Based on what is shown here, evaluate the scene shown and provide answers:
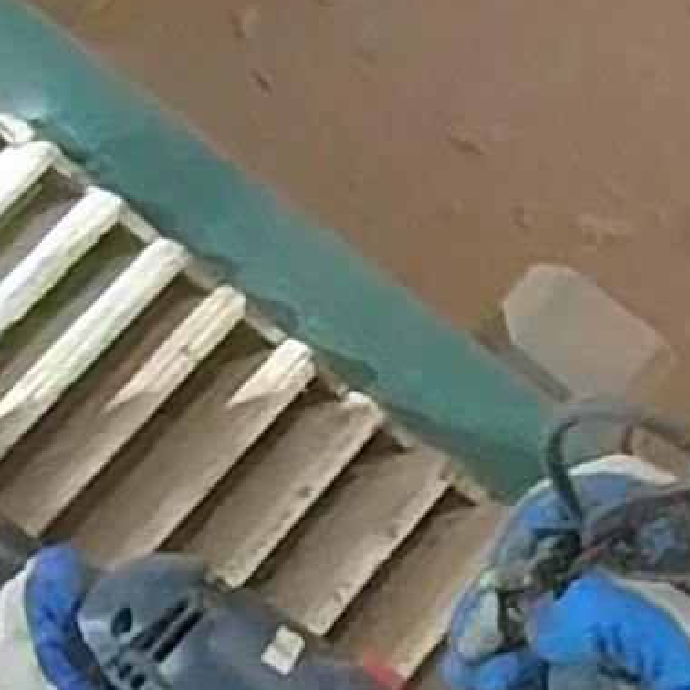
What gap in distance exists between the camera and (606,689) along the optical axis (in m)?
0.40

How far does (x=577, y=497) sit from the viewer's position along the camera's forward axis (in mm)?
401

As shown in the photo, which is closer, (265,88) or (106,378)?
(106,378)

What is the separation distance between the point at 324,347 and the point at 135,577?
20.5 centimetres

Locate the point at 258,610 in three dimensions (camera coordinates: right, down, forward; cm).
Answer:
(-3.1, 9.5, 48.2)

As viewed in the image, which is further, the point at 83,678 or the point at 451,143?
the point at 451,143

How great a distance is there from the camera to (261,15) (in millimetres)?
1536

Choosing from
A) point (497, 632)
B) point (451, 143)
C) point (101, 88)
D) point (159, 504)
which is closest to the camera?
point (497, 632)

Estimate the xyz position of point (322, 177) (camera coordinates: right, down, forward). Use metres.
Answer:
(-0.025, -0.178, 1.477)

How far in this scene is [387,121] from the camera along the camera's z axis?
4.974ft

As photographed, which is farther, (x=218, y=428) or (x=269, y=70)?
(x=269, y=70)

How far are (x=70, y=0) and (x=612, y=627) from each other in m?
1.26

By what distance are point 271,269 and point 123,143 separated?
0.10 meters

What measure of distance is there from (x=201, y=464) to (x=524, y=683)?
25.1cm

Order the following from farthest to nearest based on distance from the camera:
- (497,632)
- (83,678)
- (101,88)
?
1. (101,88)
2. (83,678)
3. (497,632)

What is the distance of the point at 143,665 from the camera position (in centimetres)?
46.4

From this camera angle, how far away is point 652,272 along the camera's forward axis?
1462mm

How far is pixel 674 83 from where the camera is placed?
5.116ft

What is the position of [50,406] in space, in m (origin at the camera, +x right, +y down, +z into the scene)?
(-0.138, 0.028, 0.630)

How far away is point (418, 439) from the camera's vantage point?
64.3 centimetres

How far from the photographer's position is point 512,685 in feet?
1.34

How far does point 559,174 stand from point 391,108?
0.20 metres

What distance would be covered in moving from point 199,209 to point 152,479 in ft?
0.45
